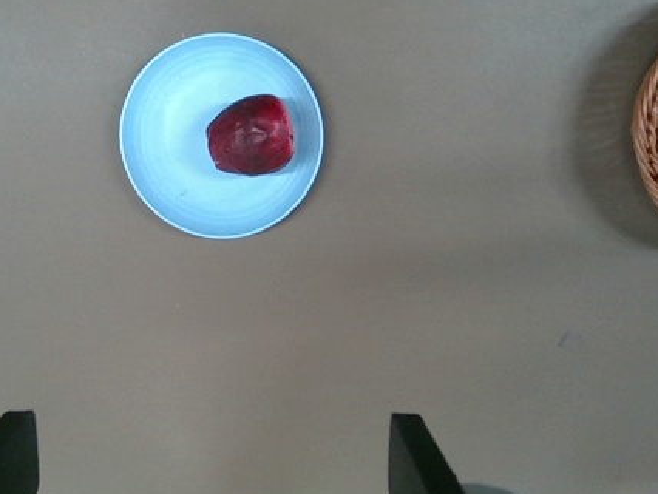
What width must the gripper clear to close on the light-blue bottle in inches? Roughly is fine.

light-blue bottle not found

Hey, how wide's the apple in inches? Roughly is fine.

3 inches

